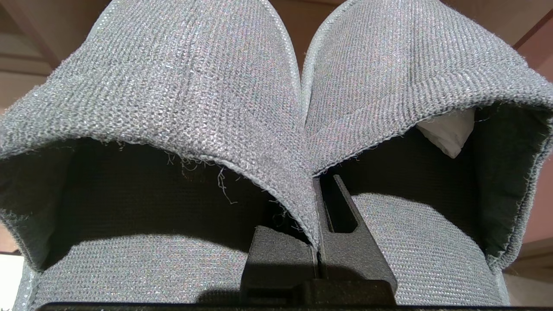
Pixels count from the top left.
<question>Tell me the distance from the viewpoint to the spot at pixel x=303, y=31.</question>
<answer>40.4 in</answer>
<question>Using depth, how far is the spot at pixel x=298, y=29 from the spot at pixel x=492, y=20?</question>
<answer>23.1 in</answer>
<question>Is the gap between the camera and the spot at pixel x=525, y=48 smaller than 15 in?</question>
<answer>no</answer>
<question>Please identify which of the spot at pixel x=492, y=20 and the spot at pixel x=298, y=29 is nearest the camera.</question>
<answer>the spot at pixel x=492, y=20</answer>
